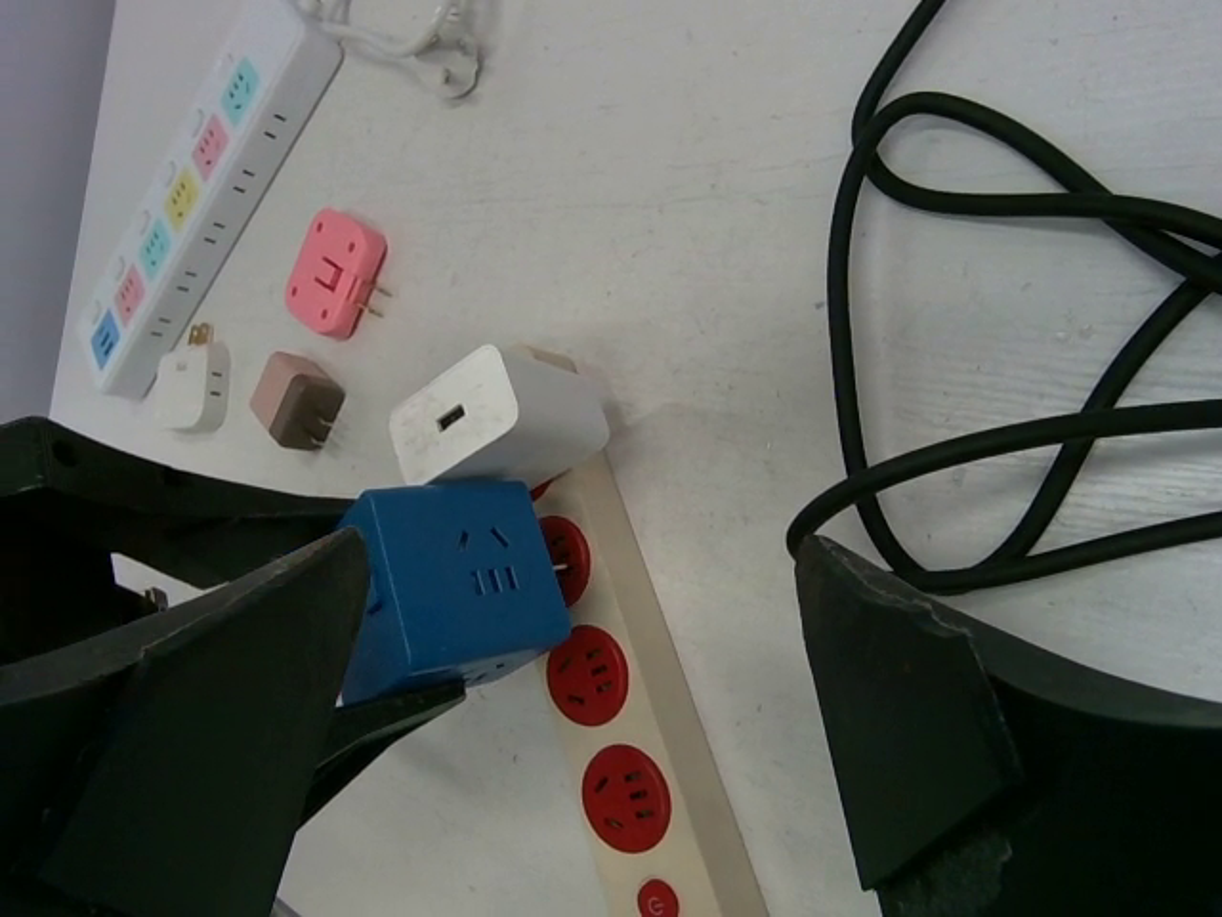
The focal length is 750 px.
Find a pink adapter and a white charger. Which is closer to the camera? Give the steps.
Pink adapter: pixel (333, 277), depth ≈ 41.3 cm
White charger: pixel (506, 415), depth ≈ 23.6 cm
Comparison: 23.6 < 41.3
Closer to the camera: white charger
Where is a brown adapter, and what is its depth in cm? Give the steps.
Pixel: (298, 400)
Edge pixels: (279, 442), (313, 363)
Span in pixels = √((313 - 279)² + (442 - 363)²) = 86 px
True span ≈ 4.8 cm
Distance from the camera = focal length · true span / span in pixels = 750 · 4.8 / 86 = 41.9 cm
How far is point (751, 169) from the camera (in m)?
0.292
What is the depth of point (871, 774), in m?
0.109
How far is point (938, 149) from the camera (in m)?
0.253
